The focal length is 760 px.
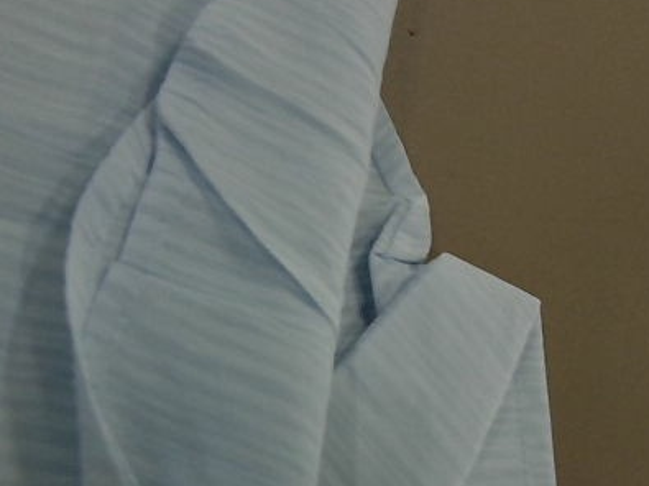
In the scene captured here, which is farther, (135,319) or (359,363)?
(359,363)

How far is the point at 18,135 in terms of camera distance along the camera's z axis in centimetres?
18.3

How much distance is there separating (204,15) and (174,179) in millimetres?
52

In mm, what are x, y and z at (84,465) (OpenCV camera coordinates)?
(-52, 48, 166)

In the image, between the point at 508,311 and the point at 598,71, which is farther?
the point at 598,71

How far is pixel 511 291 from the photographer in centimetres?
24.9

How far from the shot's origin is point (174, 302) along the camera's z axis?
0.19 metres

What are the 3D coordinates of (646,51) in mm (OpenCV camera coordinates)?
(140, -84, 327)

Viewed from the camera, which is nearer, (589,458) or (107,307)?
(107,307)

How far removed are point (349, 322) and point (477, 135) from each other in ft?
0.29

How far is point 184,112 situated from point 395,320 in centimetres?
8.3

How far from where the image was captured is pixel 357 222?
226mm

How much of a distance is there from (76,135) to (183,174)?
2.7 cm

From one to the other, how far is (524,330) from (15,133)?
16.0cm

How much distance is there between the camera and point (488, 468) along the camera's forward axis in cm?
22.1

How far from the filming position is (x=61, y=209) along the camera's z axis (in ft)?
0.60

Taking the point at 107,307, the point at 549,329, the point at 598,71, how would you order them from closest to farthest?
1. the point at 107,307
2. the point at 549,329
3. the point at 598,71

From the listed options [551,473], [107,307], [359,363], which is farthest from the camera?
[551,473]

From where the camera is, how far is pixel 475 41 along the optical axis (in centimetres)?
27.4

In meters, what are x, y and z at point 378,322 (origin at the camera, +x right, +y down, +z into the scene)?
(0.016, 0.023, 0.218)

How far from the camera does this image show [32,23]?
0.20 meters

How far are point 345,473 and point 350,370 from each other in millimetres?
28

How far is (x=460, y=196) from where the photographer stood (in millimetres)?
250
